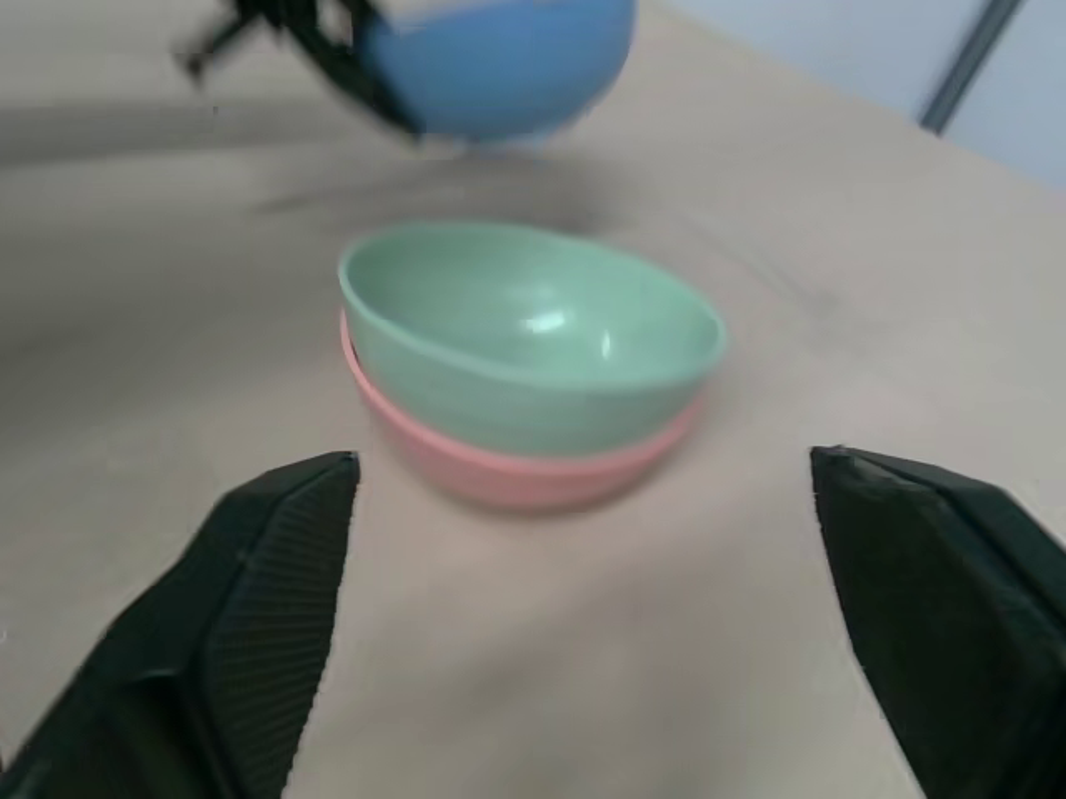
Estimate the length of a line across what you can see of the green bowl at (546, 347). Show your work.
Physical size ≈ 12.8 cm
Edge pixels: (346, 301), (701, 383)
Apparent size = sqrt((701 - 346)^2 + (383 - 301)^2) = 364 px
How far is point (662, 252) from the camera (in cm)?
39.5
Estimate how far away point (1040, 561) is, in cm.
6.3
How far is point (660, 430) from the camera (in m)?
0.235
